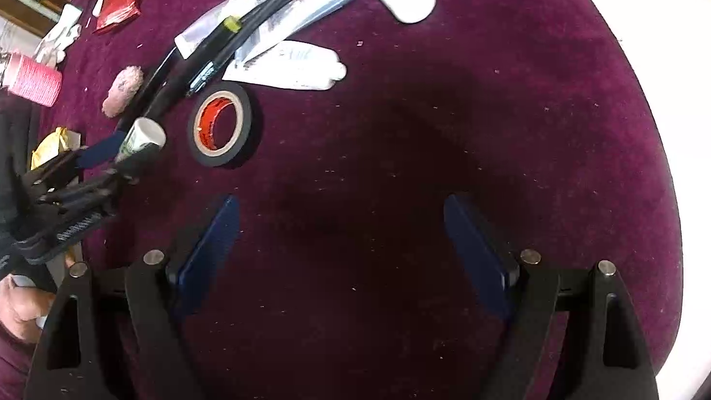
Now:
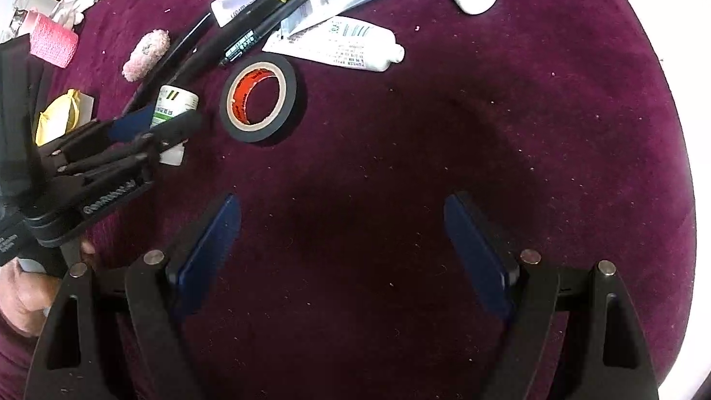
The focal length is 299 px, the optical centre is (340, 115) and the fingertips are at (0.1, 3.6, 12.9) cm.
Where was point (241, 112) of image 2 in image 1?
[208, 138]
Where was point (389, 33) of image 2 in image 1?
[330, 53]
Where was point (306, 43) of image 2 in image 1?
[259, 69]
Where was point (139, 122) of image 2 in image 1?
[105, 154]
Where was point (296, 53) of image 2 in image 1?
[251, 79]
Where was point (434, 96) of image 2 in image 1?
[379, 107]
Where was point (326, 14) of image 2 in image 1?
[274, 40]
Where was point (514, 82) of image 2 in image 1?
[457, 84]
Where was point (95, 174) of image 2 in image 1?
[68, 204]
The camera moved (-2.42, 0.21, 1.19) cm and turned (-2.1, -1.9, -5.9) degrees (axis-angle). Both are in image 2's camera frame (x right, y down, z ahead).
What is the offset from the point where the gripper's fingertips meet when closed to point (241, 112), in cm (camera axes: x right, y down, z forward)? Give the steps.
Same point in image 1: (208, 138)
Lens distortion: too large to triangulate
Estimated depth ≈ 20.0 cm
Right of the camera ≈ -6.9 cm
Down from the camera ≈ -0.2 cm
From the fingertips = (right, down, depth) − fingertips = (-6.9, -0.2, 20.0) − (0.1, 3.6, 12.9) = (-7.0, -3.8, 7.1) cm
Is that point where the fingertips would close? no
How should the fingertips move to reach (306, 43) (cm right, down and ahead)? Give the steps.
Same point in image 1: (259, 69)
Lens distortion: too large to triangulate
Estimated depth ≈ 19.2 cm
Right of the camera = (x − centre x) × depth ÷ focal length = (306 − 340) × 19.2 ÷ 299 = -2.2 cm
Down from the camera = (y − centre y) × depth ÷ focal length = (43 − 115) × 19.2 ÷ 299 = -4.6 cm
From the fingertips = (right, down, depth) − fingertips = (-2.2, -4.6, 19.2) − (0.1, 3.6, 12.9) = (-2.3, -8.2, 6.3) cm
Is that point where the fingertips would close? no
